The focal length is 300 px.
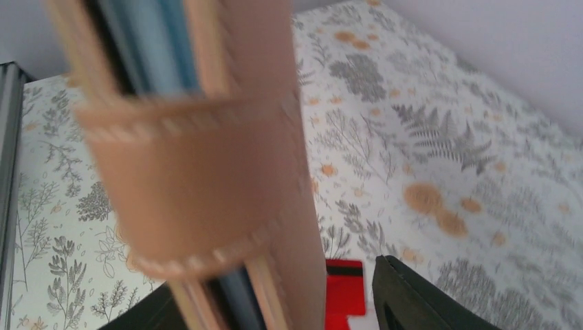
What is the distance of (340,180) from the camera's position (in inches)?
14.59

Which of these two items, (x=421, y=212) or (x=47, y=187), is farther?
(x=47, y=187)

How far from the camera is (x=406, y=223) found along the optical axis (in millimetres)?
336

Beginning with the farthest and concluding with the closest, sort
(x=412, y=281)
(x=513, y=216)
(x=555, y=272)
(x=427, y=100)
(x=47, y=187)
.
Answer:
1. (x=427, y=100)
2. (x=47, y=187)
3. (x=513, y=216)
4. (x=555, y=272)
5. (x=412, y=281)

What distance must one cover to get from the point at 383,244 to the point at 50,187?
41.1 centimetres

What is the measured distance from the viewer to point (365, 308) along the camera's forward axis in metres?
0.28

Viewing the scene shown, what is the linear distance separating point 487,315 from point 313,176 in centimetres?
22.7

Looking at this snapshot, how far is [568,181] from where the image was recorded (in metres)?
0.37

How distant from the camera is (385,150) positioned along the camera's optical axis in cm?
40.0

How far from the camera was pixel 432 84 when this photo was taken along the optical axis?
1.579ft

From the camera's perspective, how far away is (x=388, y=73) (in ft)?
1.64

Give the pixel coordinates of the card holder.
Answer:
[205, 172]

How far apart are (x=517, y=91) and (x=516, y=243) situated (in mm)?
281

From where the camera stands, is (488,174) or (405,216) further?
(488,174)

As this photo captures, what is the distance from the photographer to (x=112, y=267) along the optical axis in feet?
1.01

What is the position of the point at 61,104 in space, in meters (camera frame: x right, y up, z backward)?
(-0.363, 0.100, -0.458)

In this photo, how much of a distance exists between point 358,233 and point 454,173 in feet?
0.51

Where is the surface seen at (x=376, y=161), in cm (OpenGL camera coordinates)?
(11.0, 0.8, -38.8)
